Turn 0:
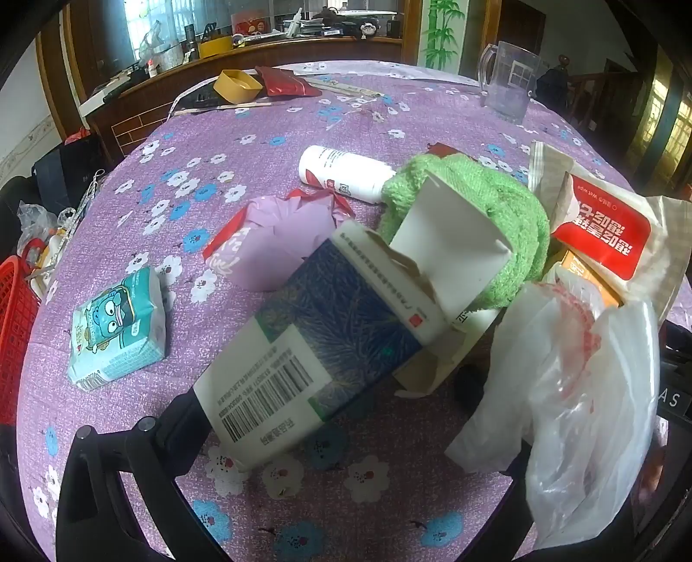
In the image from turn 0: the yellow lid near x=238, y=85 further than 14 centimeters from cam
yep

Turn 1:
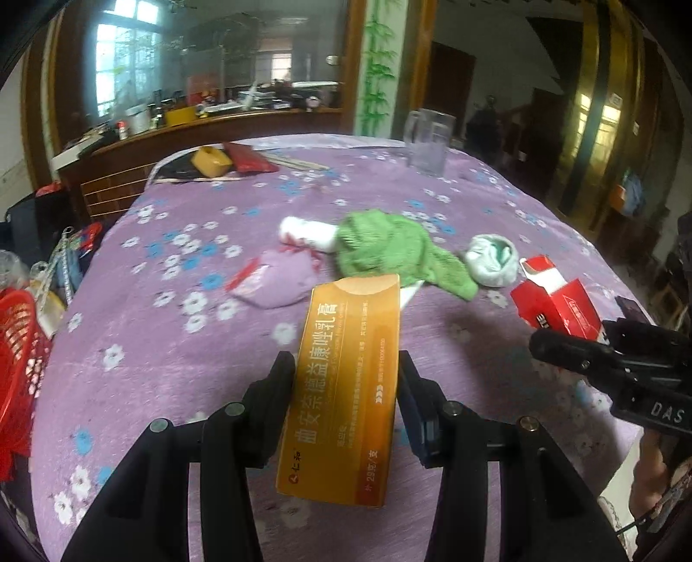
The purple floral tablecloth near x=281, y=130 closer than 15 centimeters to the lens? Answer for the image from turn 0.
nope

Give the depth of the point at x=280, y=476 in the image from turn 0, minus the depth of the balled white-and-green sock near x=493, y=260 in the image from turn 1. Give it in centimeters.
-15.2 centimeters

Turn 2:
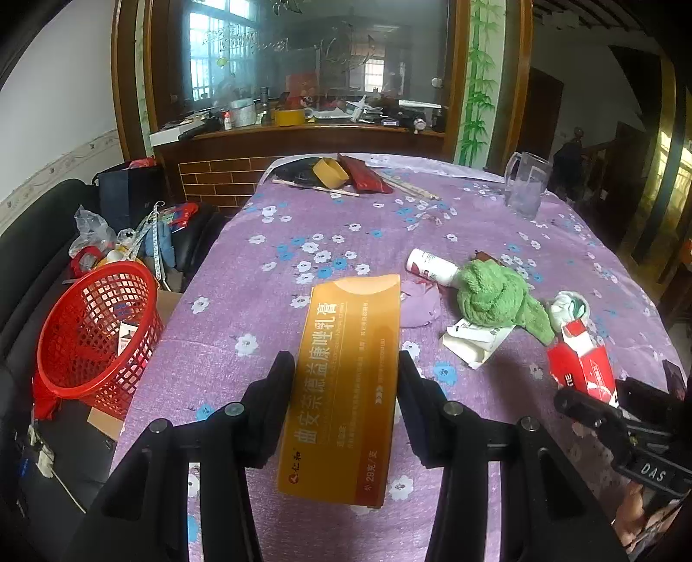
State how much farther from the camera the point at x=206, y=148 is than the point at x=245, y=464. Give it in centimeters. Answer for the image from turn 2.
approx. 77.5 centimeters

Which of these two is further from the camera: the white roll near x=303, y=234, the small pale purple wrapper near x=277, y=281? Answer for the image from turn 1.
the white roll

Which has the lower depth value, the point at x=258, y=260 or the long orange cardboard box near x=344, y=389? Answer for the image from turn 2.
the long orange cardboard box near x=344, y=389

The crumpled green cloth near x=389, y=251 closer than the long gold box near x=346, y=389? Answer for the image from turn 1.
nope

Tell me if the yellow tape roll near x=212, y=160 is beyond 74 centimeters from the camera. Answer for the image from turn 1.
nope

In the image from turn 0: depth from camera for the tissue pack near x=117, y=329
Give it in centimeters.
approx. 10.1 centimeters

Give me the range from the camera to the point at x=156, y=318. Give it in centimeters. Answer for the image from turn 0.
approx. 11.0 centimeters

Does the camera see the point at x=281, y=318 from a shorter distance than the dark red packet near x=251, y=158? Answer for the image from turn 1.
yep

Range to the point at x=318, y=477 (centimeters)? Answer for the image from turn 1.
approx. 8.0 centimeters

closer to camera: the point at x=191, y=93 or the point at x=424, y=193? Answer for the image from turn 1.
the point at x=424, y=193

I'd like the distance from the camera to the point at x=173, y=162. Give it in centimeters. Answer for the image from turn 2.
approx. 89.6 centimeters

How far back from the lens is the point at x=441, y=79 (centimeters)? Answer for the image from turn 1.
approx. 311.6 centimeters

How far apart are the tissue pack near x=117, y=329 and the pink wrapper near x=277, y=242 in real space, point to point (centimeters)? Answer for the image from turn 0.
approx. 10.0 centimeters

